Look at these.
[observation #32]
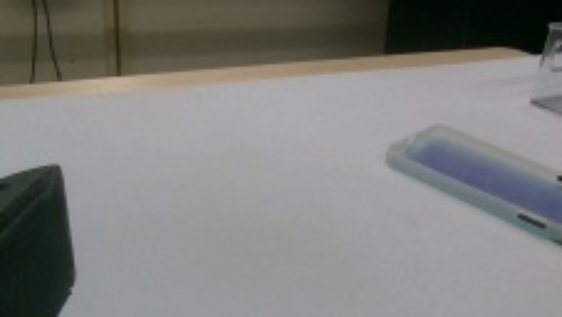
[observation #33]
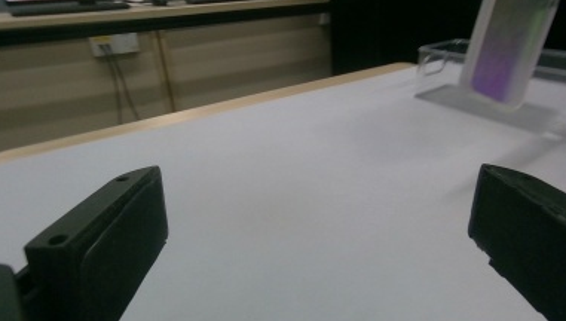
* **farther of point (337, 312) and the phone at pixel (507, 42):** phone at pixel (507, 42)
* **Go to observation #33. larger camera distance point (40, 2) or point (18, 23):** point (40, 2)
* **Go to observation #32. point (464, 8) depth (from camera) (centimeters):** 151.0
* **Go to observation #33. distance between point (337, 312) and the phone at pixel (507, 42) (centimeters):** 25.5
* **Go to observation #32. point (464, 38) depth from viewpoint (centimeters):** 152.6
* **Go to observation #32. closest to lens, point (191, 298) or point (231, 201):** point (191, 298)
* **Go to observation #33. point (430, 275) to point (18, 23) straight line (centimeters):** 143.7
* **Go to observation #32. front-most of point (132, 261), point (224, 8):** point (132, 261)
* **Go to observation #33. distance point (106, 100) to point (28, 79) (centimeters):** 26.0
